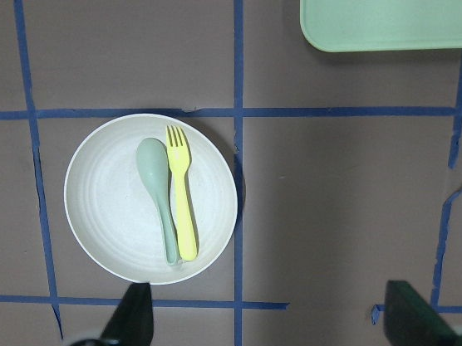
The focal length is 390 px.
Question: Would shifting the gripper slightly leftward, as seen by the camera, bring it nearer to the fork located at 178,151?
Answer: yes

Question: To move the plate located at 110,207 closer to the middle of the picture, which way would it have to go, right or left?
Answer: right

